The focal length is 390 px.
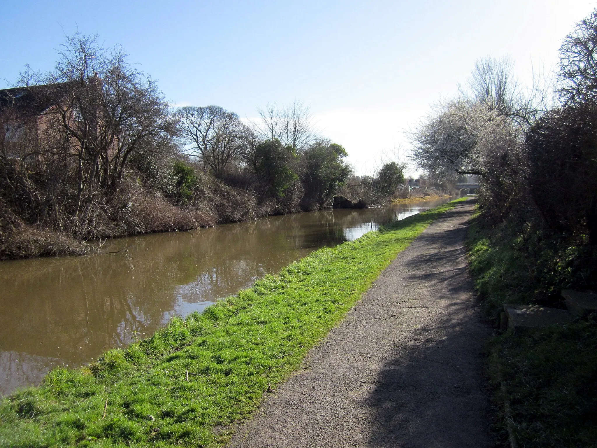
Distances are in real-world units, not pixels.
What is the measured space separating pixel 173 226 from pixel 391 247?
15376 millimetres

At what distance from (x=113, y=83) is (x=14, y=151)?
549 centimetres

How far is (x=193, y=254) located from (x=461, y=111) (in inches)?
738

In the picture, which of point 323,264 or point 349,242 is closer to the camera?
point 323,264

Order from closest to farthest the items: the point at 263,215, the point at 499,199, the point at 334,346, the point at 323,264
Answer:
the point at 334,346
the point at 499,199
the point at 323,264
the point at 263,215

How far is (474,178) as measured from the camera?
39.5 metres

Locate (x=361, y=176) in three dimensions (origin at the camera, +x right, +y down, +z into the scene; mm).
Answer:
(8601, -6387, 52625)

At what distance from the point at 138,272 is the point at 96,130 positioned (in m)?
9.86

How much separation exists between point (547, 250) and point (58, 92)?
65.6ft

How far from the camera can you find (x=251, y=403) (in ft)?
13.8

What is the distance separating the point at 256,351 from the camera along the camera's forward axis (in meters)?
5.54

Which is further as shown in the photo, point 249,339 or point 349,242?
point 349,242

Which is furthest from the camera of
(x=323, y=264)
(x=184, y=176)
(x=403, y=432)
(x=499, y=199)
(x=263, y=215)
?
(x=263, y=215)

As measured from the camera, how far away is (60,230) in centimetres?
1731

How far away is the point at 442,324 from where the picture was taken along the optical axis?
6.21 meters

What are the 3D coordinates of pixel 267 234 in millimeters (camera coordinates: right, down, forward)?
(-1917, 639, 23953)

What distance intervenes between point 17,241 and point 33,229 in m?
0.93

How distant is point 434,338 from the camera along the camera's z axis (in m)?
5.66

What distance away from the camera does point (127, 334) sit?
797 cm

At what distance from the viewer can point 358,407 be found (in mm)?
4027

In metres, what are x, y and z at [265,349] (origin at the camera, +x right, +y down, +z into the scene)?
(-0.48, 1.82, 5.61)

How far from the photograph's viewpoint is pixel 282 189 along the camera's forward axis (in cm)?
3809

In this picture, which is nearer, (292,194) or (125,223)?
(125,223)
